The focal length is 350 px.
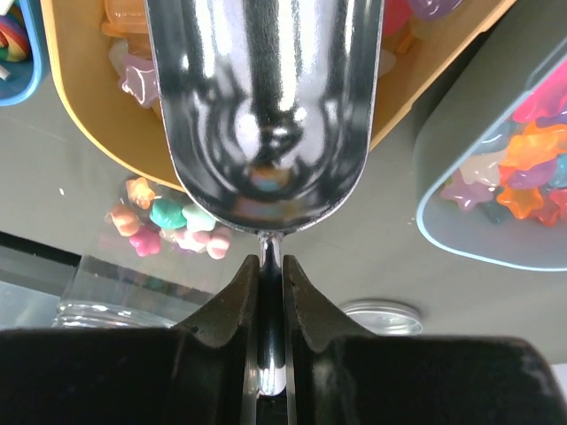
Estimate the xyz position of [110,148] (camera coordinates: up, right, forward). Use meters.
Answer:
(0.025, -0.065, 0.130)

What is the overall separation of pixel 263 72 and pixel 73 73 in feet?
0.208

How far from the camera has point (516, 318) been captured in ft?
1.057

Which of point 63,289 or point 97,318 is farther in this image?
point 63,289

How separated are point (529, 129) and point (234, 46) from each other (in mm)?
112

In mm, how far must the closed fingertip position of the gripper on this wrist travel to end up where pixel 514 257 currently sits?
114

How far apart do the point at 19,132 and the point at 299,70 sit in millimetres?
192

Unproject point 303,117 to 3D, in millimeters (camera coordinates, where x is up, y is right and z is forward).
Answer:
(29, 6, 102)

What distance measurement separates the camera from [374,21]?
9.2 cm

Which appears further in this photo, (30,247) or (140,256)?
(30,247)

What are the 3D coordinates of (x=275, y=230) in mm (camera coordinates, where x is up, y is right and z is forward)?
(-5, -3, 117)

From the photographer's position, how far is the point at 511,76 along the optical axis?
3.81 inches

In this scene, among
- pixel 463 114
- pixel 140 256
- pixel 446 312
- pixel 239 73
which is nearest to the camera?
pixel 239 73

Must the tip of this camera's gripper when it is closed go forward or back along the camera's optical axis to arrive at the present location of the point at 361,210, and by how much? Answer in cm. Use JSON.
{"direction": "forward", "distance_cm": 6.8}

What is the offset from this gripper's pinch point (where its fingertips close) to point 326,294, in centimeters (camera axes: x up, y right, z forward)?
(-5.7, 4.6, 19.0)

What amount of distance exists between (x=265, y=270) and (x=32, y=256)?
35.1 centimetres

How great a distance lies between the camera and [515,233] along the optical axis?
0.166 meters

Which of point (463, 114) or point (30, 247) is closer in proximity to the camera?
point (463, 114)

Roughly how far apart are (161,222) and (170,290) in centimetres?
4.4

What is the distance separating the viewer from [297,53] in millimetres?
92

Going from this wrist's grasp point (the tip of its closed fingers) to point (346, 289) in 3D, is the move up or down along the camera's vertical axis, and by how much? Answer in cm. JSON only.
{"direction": "down", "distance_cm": 4.9}

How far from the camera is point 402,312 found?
0.329 meters

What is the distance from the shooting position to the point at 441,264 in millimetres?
258

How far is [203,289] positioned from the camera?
0.716 ft

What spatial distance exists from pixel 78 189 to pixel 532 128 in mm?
266

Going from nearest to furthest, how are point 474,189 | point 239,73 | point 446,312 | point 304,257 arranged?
1. point 239,73
2. point 474,189
3. point 304,257
4. point 446,312

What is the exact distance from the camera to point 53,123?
7.54 inches
